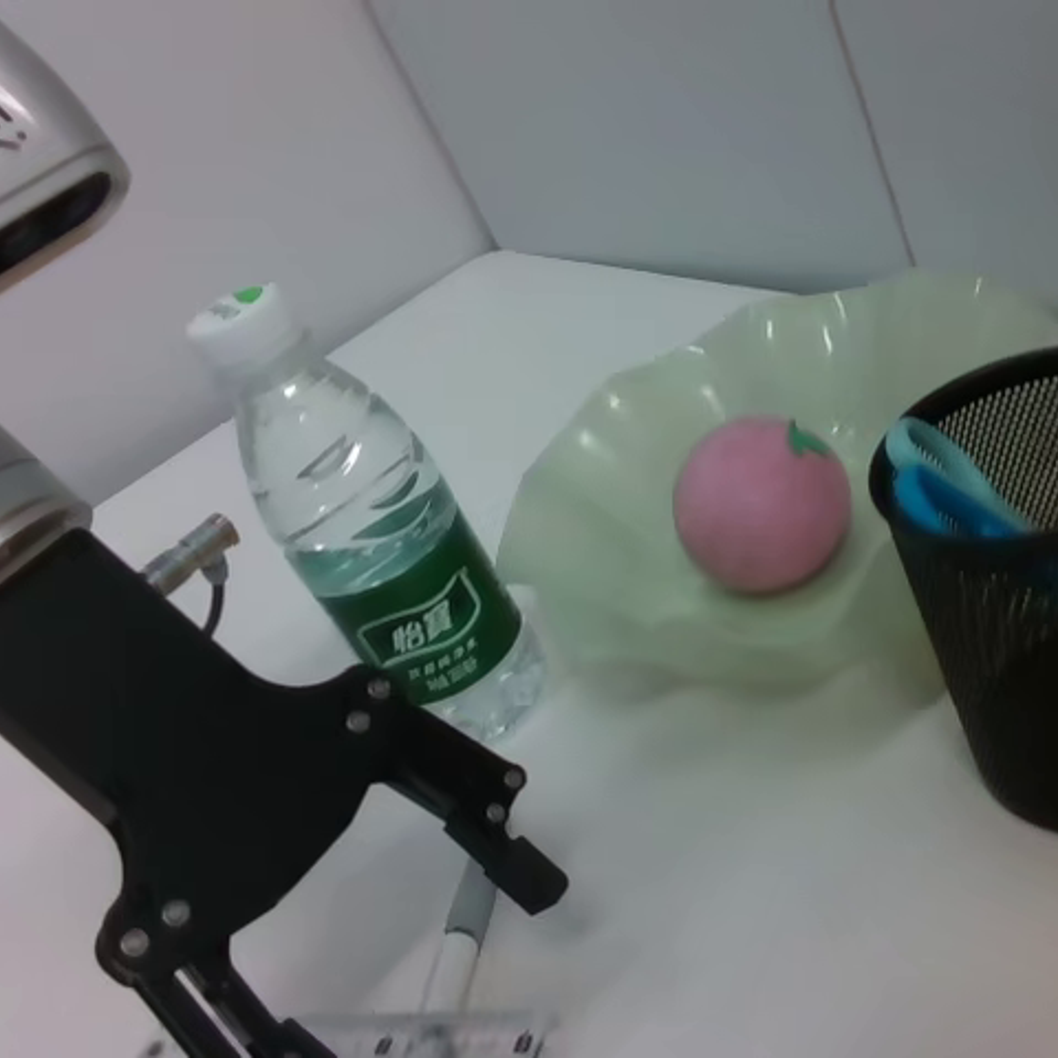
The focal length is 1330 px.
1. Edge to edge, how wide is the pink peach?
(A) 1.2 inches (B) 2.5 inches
B
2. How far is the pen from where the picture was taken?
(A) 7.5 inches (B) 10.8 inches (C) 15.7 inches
C
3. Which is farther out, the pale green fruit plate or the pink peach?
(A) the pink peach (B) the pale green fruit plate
B
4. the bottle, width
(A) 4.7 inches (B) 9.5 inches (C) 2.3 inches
C
